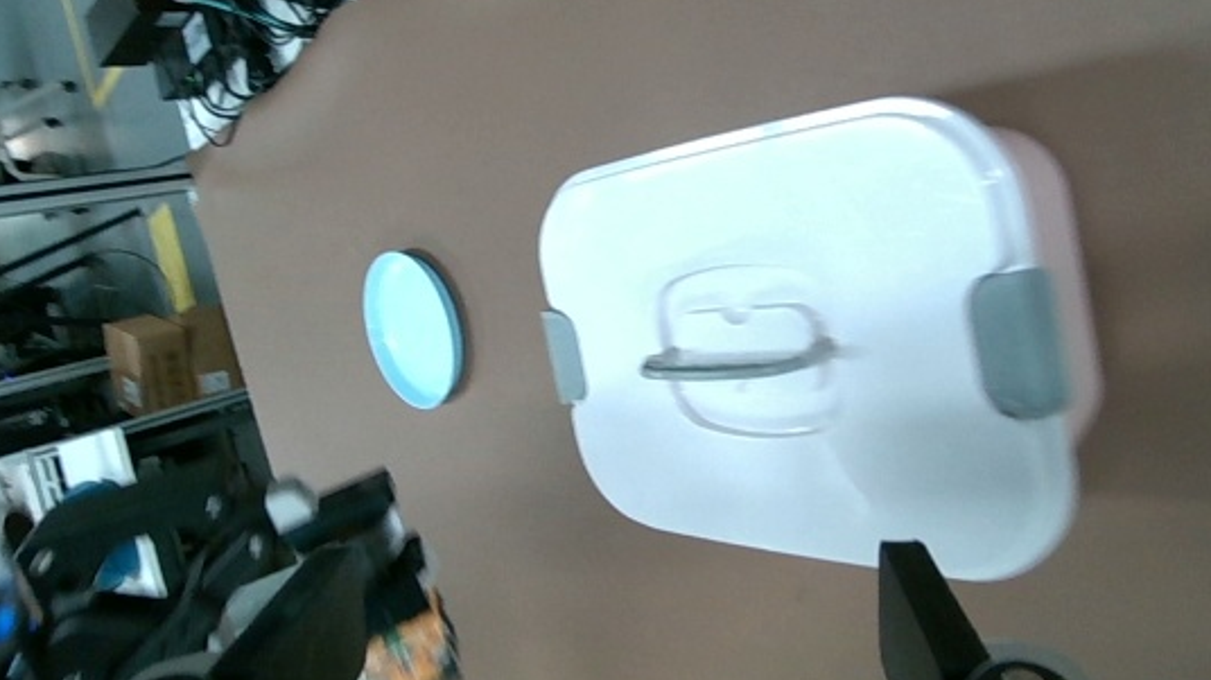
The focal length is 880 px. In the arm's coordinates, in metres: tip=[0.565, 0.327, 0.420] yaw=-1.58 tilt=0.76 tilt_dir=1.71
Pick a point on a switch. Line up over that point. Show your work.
Switch: at (410, 656)
Going straight down, the gripper lands at: (1192, 223)
Gap right in the picture ≈ -0.134 m
Gap up in the picture ≈ -0.106 m
Picture right, in the arm's axes = (cos(yaw), sin(yaw)) = (cos(-1.58), sin(-1.58)) = (-0.009, -1.000)
Picture up, in the arm's axes = (-sin(yaw), cos(yaw)) = (1.000, -0.009)
Move = gap right × picture right + gap up × picture up = -0.134 × (-0.009, -1.000) + (-0.106) × (1.000, -0.009) = (-0.105, 0.135) m
Goal = tip + move = (0.565, 0.327) + (-0.105, 0.135) = (0.460, 0.462) m
Length of the move = √((-0.105)² + 0.135²) = 0.171 m
Lined up to begin with (within 0.02 m)? 0.171 ≥ 0.02, so no
